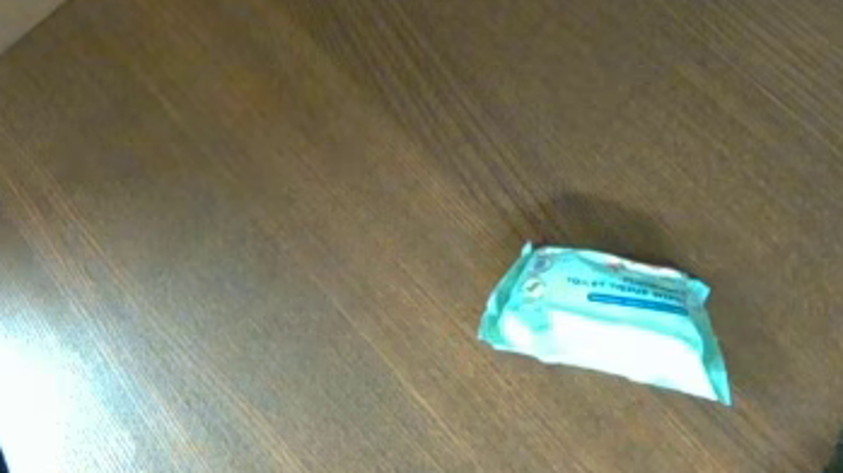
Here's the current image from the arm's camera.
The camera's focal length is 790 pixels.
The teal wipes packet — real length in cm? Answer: 11 cm
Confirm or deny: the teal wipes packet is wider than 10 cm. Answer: no
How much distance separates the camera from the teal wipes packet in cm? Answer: 39 cm
